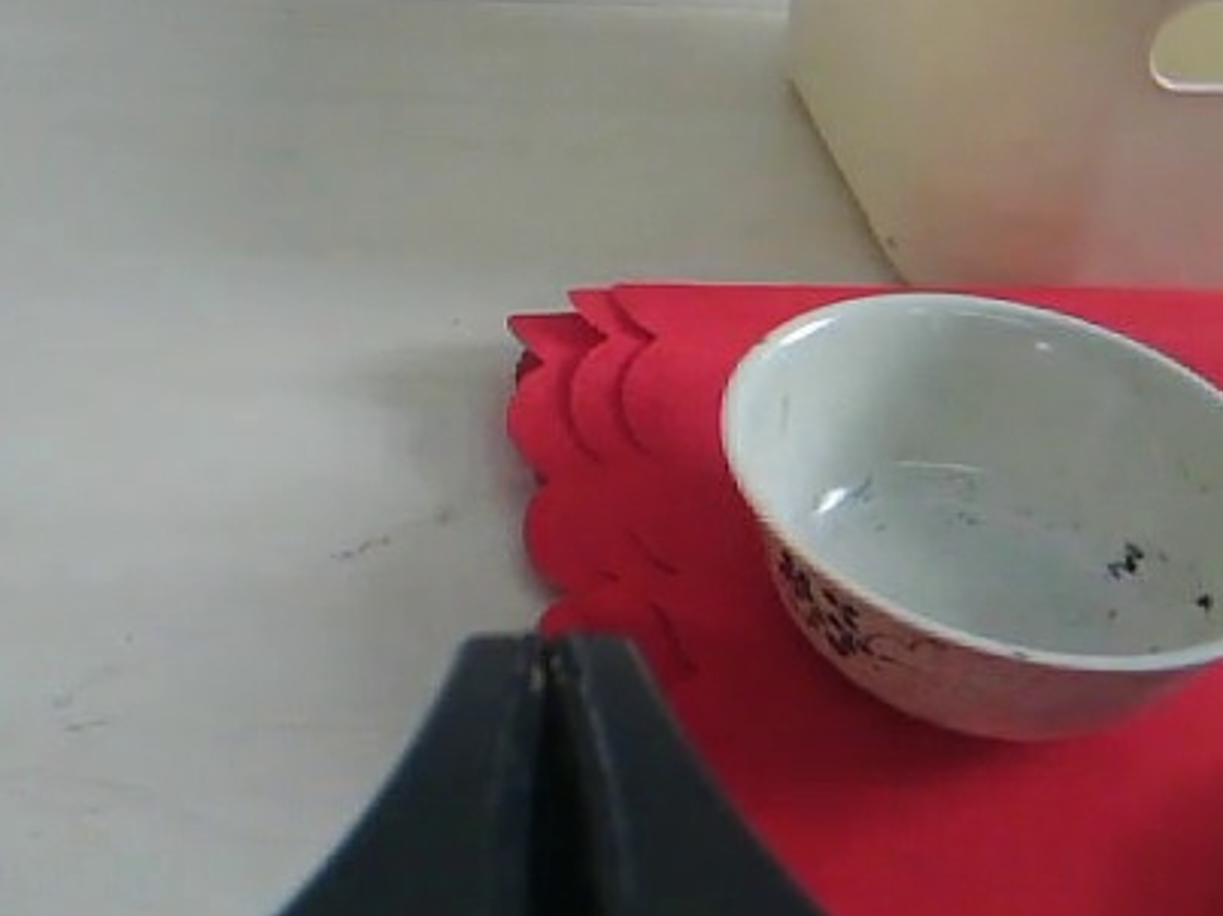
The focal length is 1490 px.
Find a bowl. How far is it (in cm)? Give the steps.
Position in the image: (1024, 520)
Opposite edges: (785, 606), (1219, 389)
Size in the image = sqrt((1219 - 785)**2 + (606 - 389)**2) = 485 px
Physical size ~ 11.2 cm
Depth = focal length * physical size / size in the image = 1490 * 11.2 / 485 = 34.4 cm
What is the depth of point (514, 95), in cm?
59.3
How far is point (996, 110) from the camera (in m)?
0.427
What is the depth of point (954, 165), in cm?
44.8
